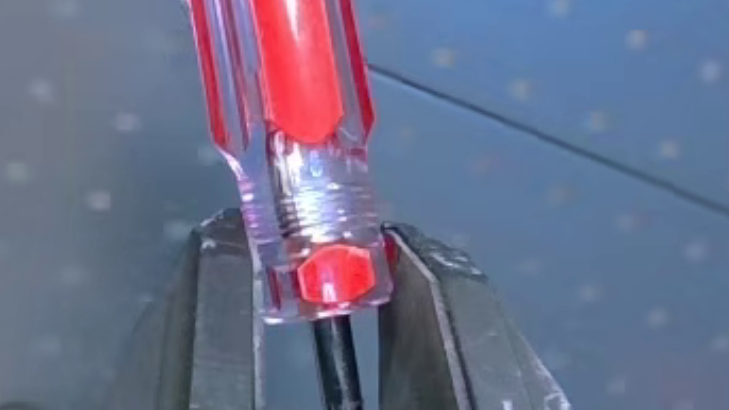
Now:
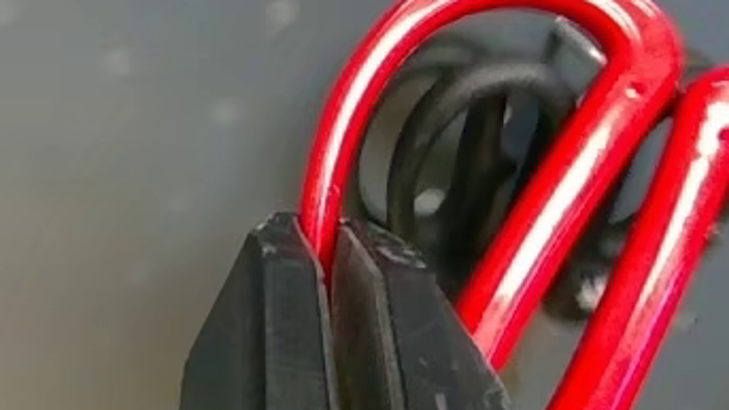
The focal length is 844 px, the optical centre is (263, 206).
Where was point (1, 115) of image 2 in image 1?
out of view
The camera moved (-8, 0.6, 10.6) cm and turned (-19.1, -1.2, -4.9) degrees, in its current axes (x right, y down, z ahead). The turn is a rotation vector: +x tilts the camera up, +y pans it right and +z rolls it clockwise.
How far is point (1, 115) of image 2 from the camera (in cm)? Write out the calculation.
Match in image 1: out of view, so can't triangulate
Estimated depth ~ 16.6 cm
